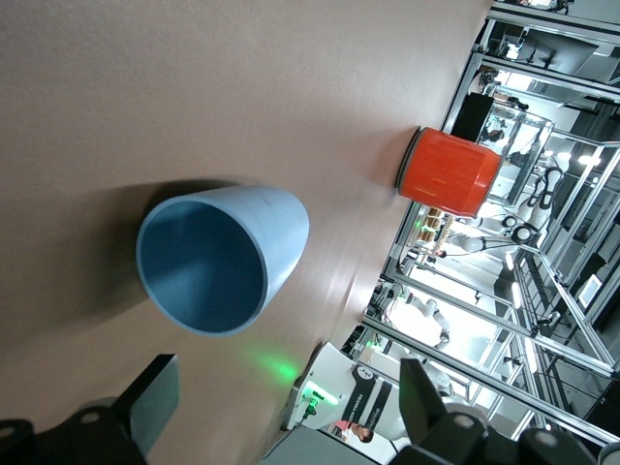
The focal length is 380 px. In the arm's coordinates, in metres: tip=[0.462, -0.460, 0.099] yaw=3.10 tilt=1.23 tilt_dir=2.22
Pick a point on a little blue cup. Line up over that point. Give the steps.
Little blue cup: pixel (218, 251)
Spot straight below the gripper: (116, 280)
Offset right in the image ≈ 0.062 m
Offset up in the image ≈ -0.042 m (as if seen from straight overhead; perspective puts the point's pixel above the landing spot)
Image right, in the arm's axes = (cos(yaw), sin(yaw)) = (cos(3.10), sin(3.10)) = (-0.999, 0.042)
Image up, in the arm's axes = (-sin(yaw), cos(yaw)) = (-0.042, -0.999)
Move = offset right * image right + offset up * image up = 0.062 * (-0.999, 0.042) + (-0.042) * (-0.042, -0.999) = (-0.060, 0.045) m
Target = tip + move = (0.462, -0.460) + (-0.060, 0.045) = (0.402, -0.415) m
Length of the move = sqrt((-0.060)^2 + 0.045^2) = 0.075 m
Lined up before moving (within 0.02 m)? 0.075 >= 0.02, so no
